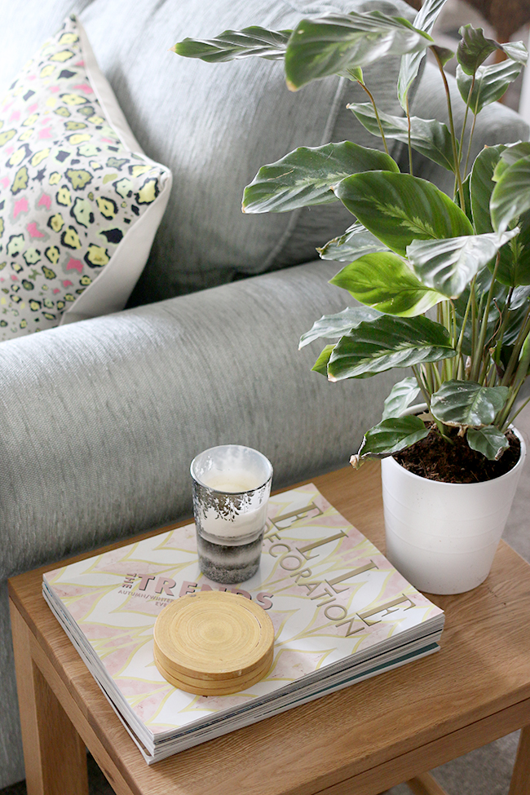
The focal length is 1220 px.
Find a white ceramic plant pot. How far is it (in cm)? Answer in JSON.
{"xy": [445, 526], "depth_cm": 105.3}
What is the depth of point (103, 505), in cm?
117.3
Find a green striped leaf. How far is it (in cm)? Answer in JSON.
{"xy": [310, 175], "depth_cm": 97.8}
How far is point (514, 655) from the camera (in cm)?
103.7
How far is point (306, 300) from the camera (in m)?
1.305
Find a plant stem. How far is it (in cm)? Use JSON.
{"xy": [452, 129], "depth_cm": 97.8}
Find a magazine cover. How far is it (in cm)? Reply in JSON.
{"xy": [294, 592], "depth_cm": 106.6}
